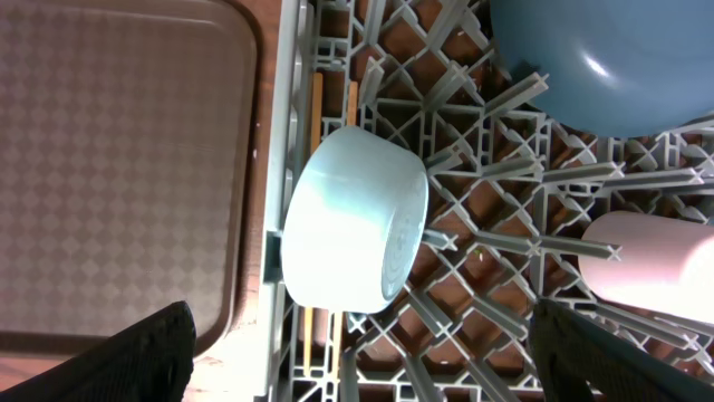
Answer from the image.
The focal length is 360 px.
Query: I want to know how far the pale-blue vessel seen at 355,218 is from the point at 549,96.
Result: 17.0 cm
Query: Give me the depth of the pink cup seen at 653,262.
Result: 23.0 cm
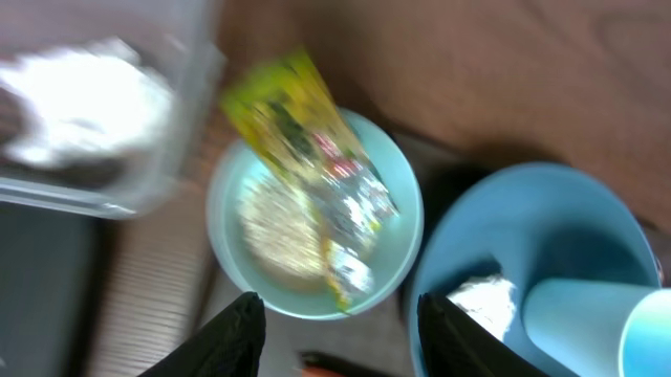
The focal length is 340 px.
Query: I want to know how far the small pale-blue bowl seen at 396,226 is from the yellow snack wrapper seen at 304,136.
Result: 8.4 cm
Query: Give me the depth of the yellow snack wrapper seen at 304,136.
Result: 18.6 cm
